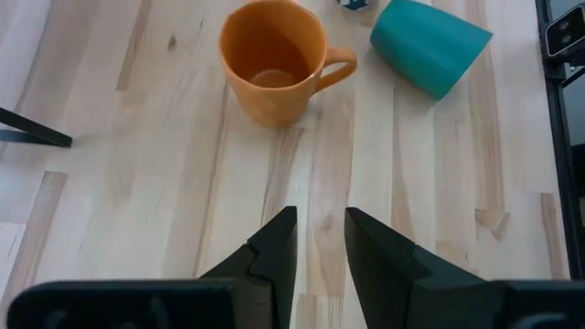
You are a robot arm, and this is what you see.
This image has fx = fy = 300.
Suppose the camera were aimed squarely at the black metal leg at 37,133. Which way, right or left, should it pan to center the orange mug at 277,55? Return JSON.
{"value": "right"}
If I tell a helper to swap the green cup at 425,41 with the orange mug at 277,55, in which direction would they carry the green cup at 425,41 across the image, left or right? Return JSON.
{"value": "left"}
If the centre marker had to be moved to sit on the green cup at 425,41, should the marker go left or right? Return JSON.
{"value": "right"}
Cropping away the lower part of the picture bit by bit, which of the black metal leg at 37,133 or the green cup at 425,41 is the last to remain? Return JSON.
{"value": "the green cup"}
